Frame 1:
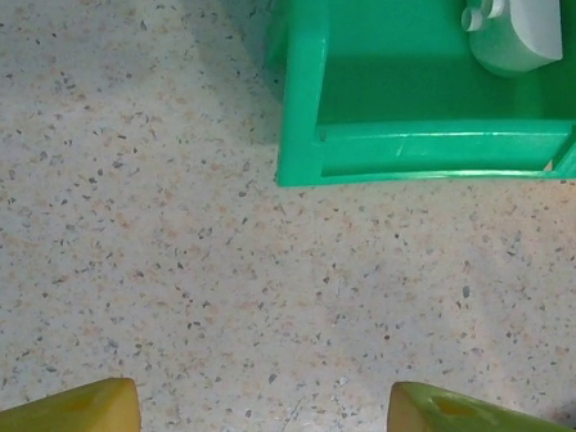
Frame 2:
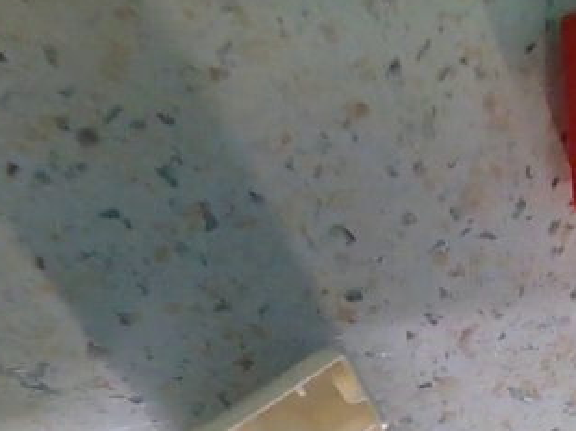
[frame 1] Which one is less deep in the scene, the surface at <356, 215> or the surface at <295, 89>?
surface at <295, 89>
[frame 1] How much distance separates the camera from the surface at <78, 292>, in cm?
20.5
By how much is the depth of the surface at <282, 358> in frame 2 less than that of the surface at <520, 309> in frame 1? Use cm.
11.6
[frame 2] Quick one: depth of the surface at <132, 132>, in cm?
10.8
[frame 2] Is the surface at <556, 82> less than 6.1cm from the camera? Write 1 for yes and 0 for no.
0
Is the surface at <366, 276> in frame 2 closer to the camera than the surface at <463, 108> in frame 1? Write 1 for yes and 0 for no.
1
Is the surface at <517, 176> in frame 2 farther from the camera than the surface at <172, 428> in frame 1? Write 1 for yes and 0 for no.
0
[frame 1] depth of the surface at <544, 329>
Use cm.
23.6
